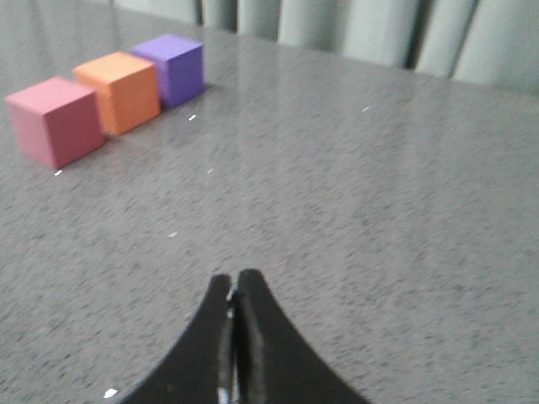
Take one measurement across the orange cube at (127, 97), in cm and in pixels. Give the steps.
Real size ≈ 8.4 cm
Opposite edges: (106, 55), (140, 123)
Apparent size = sqrt((140 - 106)^2 + (123 - 55)^2) = 76 px
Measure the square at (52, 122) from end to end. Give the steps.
Real size ≈ 8.2 cm
Opposite edges: (16, 135), (97, 108)
Apparent size = sqrt((97 - 16)^2 + (135 - 108)^2) = 85 px
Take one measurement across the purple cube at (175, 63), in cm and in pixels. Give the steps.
Real size ≈ 8.1 cm
Opposite edges: (159, 37), (195, 96)
Apparent size = sqrt((195 - 159)^2 + (96 - 37)^2) = 69 px
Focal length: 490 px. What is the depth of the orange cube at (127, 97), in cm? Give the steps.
Distance from the camera = focal length * real size / apparent size = 490 * 8.4 / 76 = 54.2 cm
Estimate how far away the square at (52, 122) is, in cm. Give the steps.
Distance from the camera = focal length * real size / apparent size = 490 * 8.2 / 85 = 47.3 cm
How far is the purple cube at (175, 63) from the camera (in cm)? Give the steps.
Distance from the camera = focal length * real size / apparent size = 490 * 8.1 / 69 = 57.5 cm
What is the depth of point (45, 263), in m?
0.365
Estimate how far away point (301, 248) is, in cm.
37.5
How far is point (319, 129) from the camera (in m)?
0.527
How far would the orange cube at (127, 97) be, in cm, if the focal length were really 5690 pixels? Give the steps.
Distance from the camera = focal length * real size / apparent size = 5690 * 8.4 / 76 = 628.9 cm
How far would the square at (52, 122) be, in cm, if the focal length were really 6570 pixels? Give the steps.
Distance from the camera = focal length * real size / apparent size = 6570 * 8.2 / 85 = 633.8 cm
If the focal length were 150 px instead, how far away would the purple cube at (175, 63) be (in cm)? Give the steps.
Distance from the camera = focal length * real size / apparent size = 150 * 8.1 / 69 = 17.6 cm
